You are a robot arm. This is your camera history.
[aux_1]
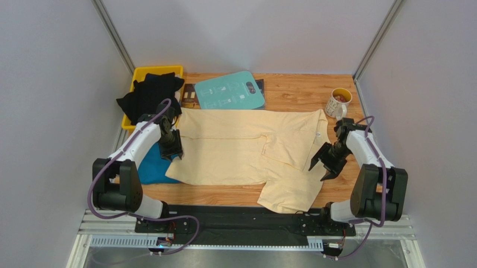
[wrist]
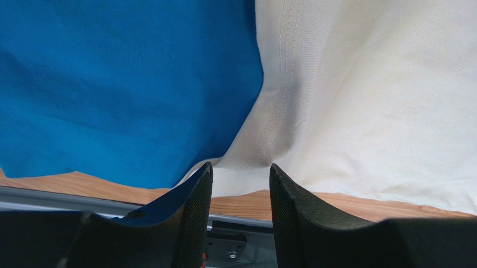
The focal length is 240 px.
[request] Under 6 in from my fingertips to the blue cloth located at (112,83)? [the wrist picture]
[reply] Yep.
